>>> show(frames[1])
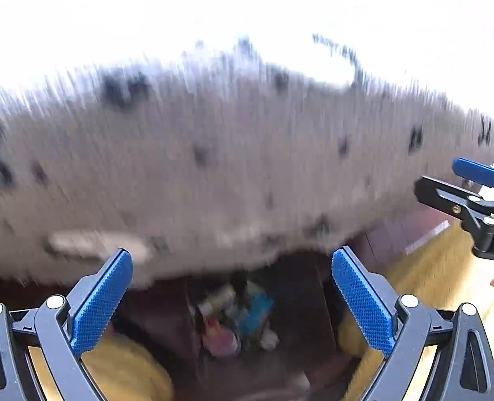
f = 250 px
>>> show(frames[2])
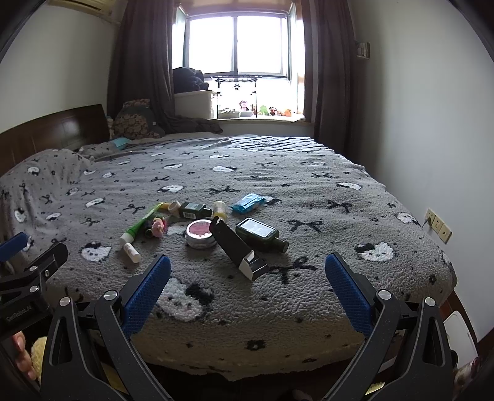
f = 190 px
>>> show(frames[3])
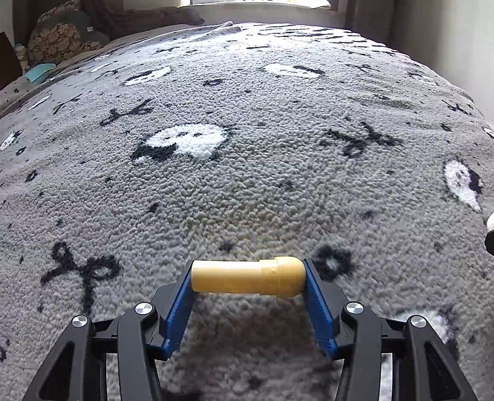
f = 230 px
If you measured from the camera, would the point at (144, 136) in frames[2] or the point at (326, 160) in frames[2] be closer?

point at (326, 160) in frames[2]

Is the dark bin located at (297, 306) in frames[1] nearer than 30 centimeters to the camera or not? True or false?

false

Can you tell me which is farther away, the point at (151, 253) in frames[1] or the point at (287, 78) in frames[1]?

point at (151, 253) in frames[1]

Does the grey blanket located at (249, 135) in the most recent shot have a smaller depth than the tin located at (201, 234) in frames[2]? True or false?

true

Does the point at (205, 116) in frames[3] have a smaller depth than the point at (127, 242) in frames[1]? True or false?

false

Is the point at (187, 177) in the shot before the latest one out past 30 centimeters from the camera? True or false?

true

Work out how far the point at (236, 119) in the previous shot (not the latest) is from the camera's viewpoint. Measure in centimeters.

170.6

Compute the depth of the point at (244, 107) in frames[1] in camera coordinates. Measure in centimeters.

13.3

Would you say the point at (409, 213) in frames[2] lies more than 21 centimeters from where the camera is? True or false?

true

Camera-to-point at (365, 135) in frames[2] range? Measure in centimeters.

150.5

